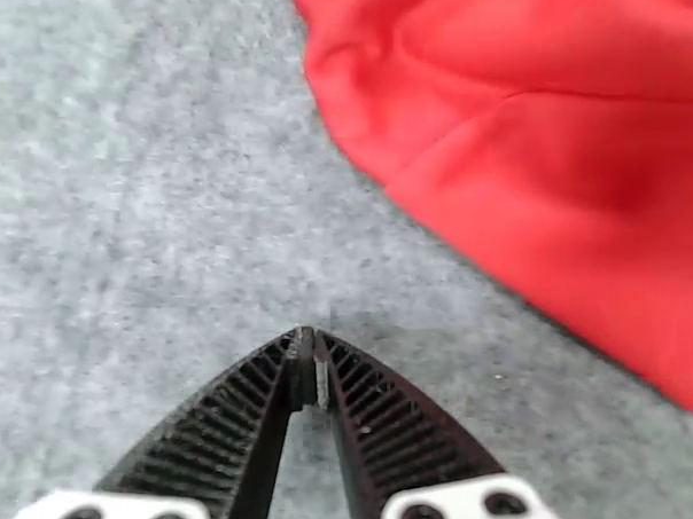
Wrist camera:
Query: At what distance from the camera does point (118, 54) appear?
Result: Around 13.8cm.
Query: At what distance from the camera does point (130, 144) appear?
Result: Around 13.7cm.
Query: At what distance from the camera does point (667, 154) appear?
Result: Around 13.0cm.
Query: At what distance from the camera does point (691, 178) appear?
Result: Around 13.1cm.
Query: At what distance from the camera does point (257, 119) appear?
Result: Around 13.8cm.
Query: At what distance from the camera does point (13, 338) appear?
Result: Around 13.5cm.
